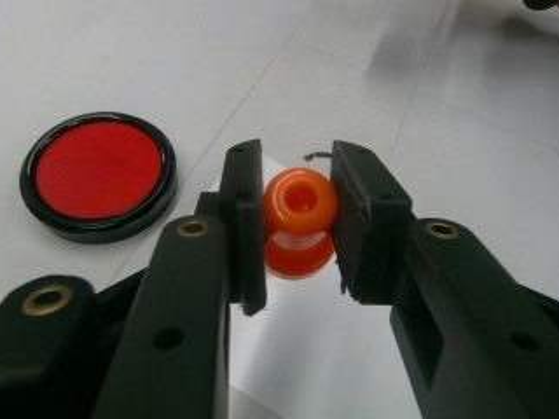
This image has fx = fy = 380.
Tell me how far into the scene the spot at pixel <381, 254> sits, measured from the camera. around 8.4 cm
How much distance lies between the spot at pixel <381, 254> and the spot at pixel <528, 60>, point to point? around 29.0 cm
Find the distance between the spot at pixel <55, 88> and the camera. around 20.9 cm
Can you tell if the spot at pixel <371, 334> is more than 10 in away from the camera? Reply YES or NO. NO
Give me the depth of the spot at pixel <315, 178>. around 10.3 cm
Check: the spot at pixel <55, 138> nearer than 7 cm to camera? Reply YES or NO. NO
